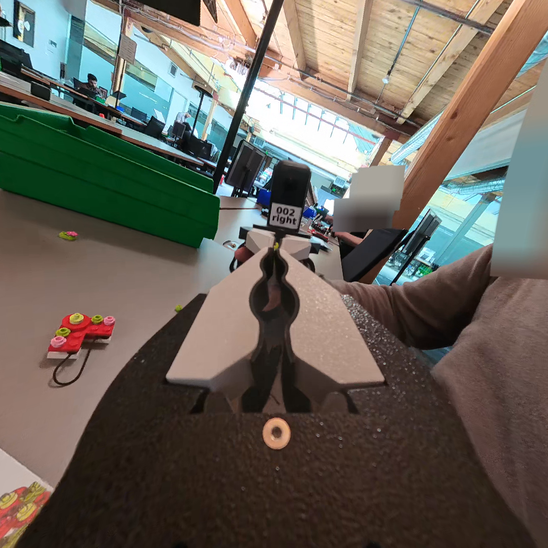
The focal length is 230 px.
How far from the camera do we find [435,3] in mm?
2636

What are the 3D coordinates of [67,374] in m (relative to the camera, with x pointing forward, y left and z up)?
(0.152, 0.136, -0.066)

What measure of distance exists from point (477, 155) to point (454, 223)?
1451mm

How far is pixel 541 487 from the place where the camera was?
5.37 inches

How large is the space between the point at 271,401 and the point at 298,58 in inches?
248.99

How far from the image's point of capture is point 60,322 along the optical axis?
180 mm

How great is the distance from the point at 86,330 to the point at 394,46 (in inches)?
204.38

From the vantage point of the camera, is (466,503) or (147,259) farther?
(147,259)

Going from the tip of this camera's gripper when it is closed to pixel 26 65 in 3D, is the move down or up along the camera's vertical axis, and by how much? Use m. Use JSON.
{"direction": "up", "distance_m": 3.687}

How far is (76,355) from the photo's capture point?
16.2 cm

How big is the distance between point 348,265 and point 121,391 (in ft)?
3.485

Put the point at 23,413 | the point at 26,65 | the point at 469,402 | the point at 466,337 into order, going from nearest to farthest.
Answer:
1. the point at 23,413
2. the point at 469,402
3. the point at 466,337
4. the point at 26,65

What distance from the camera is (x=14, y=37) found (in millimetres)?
4307

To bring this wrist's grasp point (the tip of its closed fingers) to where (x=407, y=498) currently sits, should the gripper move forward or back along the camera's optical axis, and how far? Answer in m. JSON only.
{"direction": "back", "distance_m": 0.111}

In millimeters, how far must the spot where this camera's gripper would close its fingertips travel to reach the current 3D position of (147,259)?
239

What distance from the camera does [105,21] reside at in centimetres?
487.1

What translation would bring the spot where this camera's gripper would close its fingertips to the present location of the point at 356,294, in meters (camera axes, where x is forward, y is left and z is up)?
(0.220, -0.133, -0.048)

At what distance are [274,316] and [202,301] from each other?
0.232 metres

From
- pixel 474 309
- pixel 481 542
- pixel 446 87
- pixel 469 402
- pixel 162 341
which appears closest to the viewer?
pixel 481 542

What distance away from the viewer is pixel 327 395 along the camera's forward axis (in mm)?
60

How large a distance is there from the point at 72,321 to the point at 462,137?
1.736 metres

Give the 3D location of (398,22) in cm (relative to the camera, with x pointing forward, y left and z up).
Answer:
(308.6, -166.5, 338.1)

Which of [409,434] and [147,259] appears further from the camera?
[147,259]

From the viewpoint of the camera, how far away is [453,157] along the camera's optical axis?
49.46 inches

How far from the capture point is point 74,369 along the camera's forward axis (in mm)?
156

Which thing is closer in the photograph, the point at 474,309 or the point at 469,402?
the point at 469,402

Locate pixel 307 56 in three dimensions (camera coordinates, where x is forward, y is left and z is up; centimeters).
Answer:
(481.1, -70.8, 455.9)
